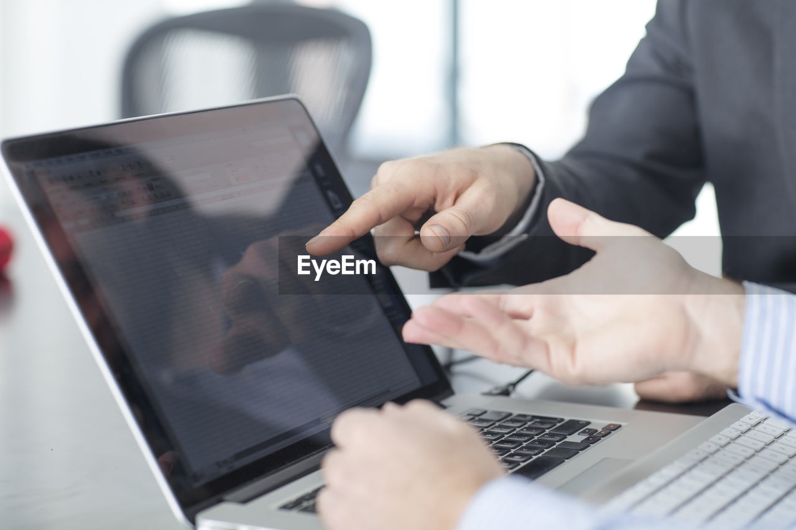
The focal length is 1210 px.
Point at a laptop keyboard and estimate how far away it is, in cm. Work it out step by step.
Position in the image: (516, 444)
Edge pixels: (279, 506), (621, 425)
Span in the image = √((621 − 279)² + (506 − 425)²) = 351 px
True span ≈ 23.5 cm
Depth = focal length × true span / span in the image = 1210 × 23.5 / 351 = 81.0 cm
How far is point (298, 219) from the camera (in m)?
0.887
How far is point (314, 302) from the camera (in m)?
0.859
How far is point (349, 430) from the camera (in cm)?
67.4
